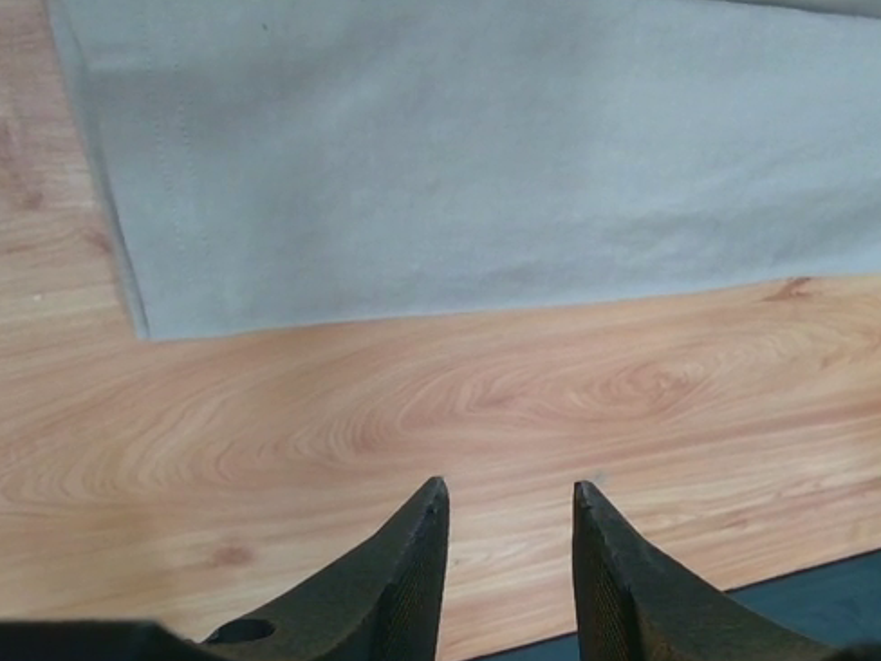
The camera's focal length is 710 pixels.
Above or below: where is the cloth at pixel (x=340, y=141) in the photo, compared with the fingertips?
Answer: Above.
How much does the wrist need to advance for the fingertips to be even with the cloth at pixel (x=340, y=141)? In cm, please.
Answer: Approx. 11.6 cm.
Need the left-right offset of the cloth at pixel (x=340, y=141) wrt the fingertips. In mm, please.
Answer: Left by 52 mm.
